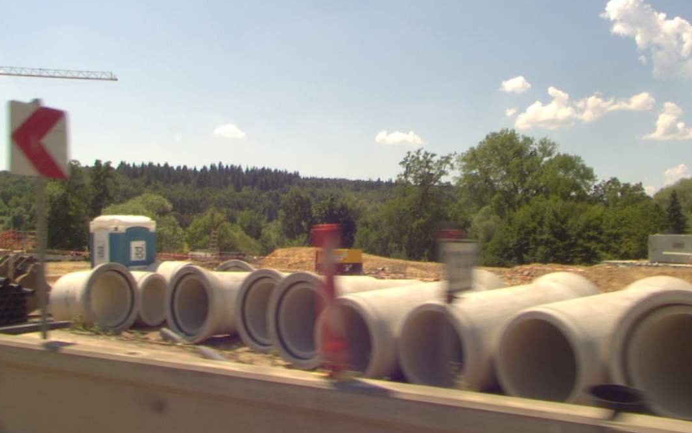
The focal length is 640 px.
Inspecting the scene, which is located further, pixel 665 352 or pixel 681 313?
pixel 665 352

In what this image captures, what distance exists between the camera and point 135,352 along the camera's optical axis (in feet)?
25.8

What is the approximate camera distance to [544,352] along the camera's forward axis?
7.40 m

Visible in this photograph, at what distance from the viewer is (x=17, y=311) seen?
32.2 feet

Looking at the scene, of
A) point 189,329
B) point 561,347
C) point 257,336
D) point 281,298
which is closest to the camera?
point 561,347

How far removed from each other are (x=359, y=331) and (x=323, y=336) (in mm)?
690

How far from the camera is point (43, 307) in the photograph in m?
16.1

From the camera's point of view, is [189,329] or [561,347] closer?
[561,347]

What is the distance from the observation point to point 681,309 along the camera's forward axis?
233 inches

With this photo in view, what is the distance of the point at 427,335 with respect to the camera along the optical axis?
7849 mm

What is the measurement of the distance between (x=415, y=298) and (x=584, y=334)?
244 cm

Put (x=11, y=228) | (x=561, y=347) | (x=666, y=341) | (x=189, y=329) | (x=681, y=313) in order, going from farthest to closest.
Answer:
(x=11, y=228) → (x=189, y=329) → (x=561, y=347) → (x=666, y=341) → (x=681, y=313)

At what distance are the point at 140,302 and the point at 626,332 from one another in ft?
31.0

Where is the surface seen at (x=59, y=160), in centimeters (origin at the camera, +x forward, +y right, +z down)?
(460, -211, -40)

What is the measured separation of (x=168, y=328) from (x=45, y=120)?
24.4 feet

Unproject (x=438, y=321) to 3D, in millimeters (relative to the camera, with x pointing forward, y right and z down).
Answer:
(7925, 1144, 1250)

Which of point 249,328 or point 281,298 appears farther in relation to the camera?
point 249,328

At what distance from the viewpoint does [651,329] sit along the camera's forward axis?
6.12m

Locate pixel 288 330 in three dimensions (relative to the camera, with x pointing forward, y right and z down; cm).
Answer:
(940, -86, 164)

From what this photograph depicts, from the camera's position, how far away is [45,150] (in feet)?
14.7

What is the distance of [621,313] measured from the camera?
699 centimetres

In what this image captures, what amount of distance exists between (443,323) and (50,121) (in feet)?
17.0

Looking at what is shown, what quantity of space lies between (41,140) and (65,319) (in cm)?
873
